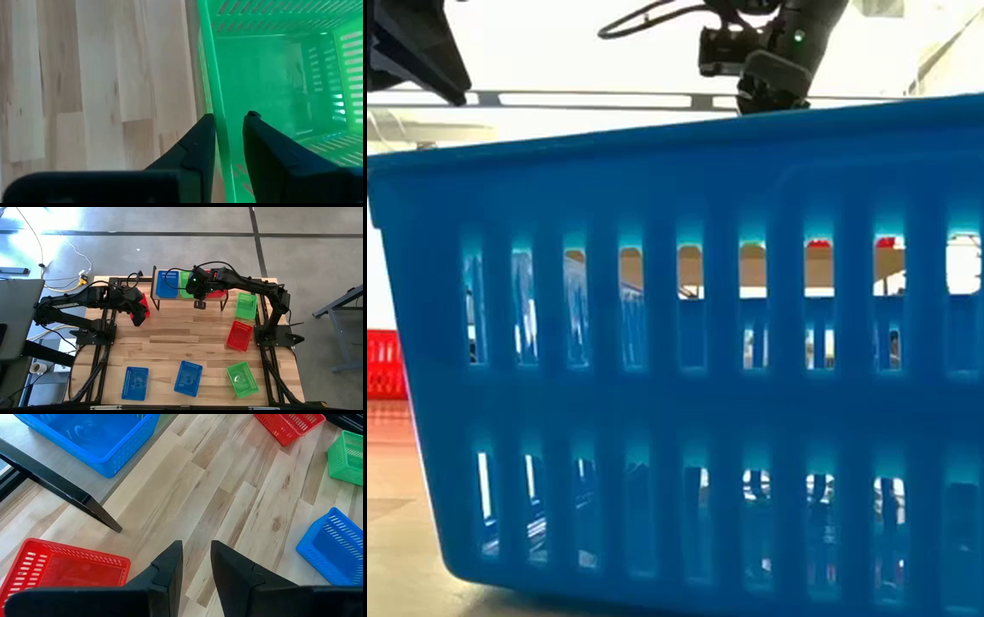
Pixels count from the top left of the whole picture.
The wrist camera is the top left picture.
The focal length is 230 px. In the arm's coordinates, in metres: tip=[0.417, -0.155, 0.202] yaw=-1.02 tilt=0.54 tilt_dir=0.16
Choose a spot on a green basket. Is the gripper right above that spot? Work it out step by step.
Green basket: at (297, 77)
Spot straight below the gripper: (180, 118)
Gap right in the picture ≈ 0.077 m
Gap up in the picture ≈ 0.036 m
Picture right, in the arm's axes = (cos(yaw), sin(yaw)) = (cos(-1.02), sin(-1.02)) = (0.523, -0.852)
Picture up, in the arm's axes = (-sin(yaw), cos(yaw)) = (0.852, 0.523)
Move = gap right · picture right + gap up · picture up = 0.077 · (0.523, -0.852) + 0.036 · (0.852, 0.523) = (0.071, -0.047) m
Goal = tip + move = (0.417, -0.155) + (0.071, -0.047) = (0.488, -0.202) m
Length of the move = √(0.071² + (-0.047)²) = 0.085 m
Lined up (within 0.02 m)? 0.085 ≥ 0.02, so no
